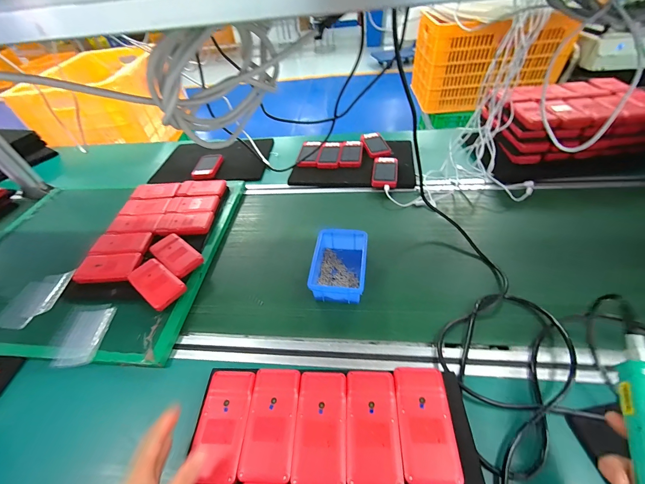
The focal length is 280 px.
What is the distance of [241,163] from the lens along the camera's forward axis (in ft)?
3.176

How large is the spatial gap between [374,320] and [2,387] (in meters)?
0.639

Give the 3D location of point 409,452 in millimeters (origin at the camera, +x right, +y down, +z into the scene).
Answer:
(100, 240, 319)

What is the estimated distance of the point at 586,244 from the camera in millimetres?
614

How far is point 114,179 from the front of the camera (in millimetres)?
1119

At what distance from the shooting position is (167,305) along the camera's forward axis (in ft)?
1.689

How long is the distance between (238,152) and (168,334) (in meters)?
0.668

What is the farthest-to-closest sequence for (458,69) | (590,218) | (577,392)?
(458,69) → (590,218) → (577,392)

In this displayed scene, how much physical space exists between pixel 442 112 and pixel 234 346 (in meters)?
1.820

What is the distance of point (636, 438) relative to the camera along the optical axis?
262 millimetres

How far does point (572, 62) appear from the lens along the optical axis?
151.9 cm

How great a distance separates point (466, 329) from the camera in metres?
0.466

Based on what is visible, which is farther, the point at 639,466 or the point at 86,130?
the point at 86,130

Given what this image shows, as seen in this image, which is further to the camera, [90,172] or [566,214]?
[90,172]

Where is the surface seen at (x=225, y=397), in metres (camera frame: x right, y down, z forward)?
(-0.130, 0.209, 0.375)

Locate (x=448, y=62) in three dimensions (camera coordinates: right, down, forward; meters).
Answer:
(0.663, -0.947, 1.474)

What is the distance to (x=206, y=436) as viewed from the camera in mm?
345

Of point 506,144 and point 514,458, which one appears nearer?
point 514,458

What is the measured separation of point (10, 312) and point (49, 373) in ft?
0.598

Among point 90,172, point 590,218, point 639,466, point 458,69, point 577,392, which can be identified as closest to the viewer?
point 639,466

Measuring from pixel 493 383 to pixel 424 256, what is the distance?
9.66 inches

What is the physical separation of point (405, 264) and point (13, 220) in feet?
3.517

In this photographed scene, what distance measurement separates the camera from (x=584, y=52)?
1.468 meters
